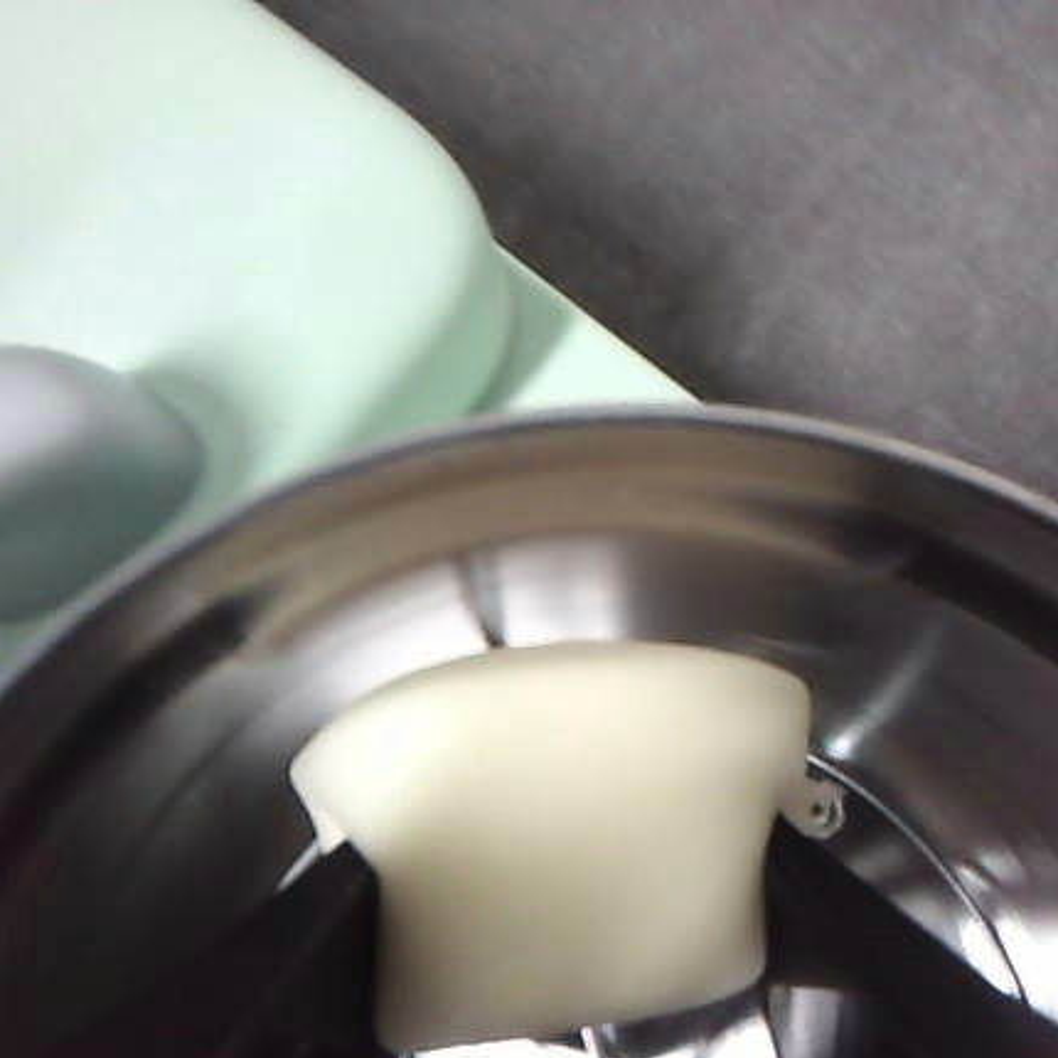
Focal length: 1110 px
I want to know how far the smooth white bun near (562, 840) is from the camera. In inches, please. 3.9 in
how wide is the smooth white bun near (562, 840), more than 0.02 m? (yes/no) Yes
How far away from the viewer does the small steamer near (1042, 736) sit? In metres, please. 0.108 m
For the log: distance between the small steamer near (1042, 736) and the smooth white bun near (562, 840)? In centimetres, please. 4.8 cm
